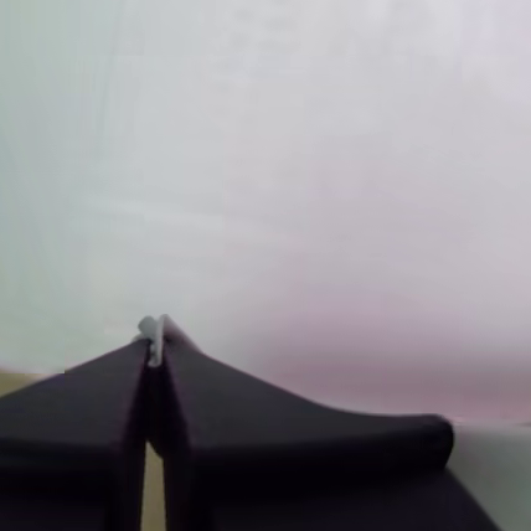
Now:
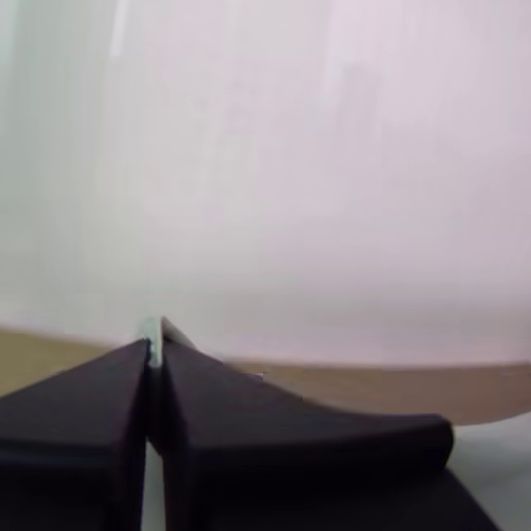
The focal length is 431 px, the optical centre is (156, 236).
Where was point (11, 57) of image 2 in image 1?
out of view
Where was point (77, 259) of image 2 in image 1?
[66, 303]
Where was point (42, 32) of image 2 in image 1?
out of view
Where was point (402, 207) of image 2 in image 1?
[503, 274]
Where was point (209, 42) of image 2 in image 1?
[296, 11]
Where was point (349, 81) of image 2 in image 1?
[493, 105]
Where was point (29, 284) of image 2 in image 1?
[6, 321]
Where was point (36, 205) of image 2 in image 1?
[7, 234]
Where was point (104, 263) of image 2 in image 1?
[103, 311]
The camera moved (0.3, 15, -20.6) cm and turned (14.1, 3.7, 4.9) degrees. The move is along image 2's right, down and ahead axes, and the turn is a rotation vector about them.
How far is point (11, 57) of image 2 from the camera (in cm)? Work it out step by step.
Match in image 1: out of view, so can't triangulate
Depth ≈ 50.0 cm
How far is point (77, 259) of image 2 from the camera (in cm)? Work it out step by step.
Match in image 1: (66, 303)
Lens distortion: small
With the camera's turn undone = (66, 303) rotated by (-14.1, -3.7, -4.9) degrees = (40, 430)
Disparity in y = 430 − 259 = 171 px
Pixels from centre = 430 − 236 = 194 px
Depth = (focal length × move down − pixels from centre × move ahead) / disparity = (431 × 15 − 194 × (-20.6)) / 171 = (6465 − (-3996.4)) / 171 = 10461.4 / 171 = 61.2 cm
